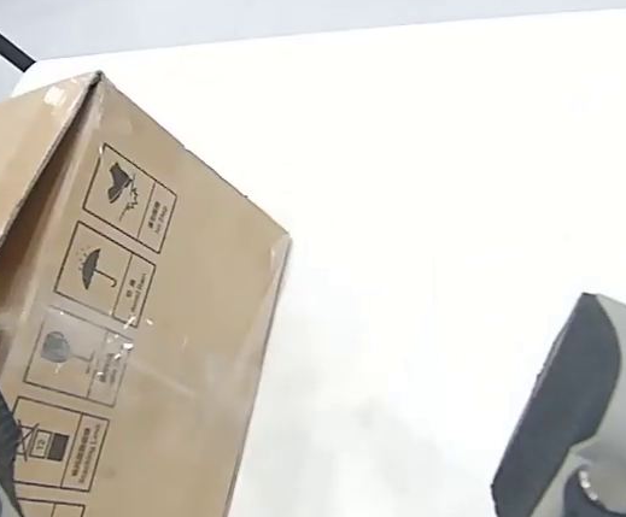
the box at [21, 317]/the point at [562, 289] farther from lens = point at [562, 289]
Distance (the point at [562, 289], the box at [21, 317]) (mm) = 239
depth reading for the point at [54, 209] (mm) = 241
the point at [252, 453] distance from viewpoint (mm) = 333
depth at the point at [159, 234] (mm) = 289
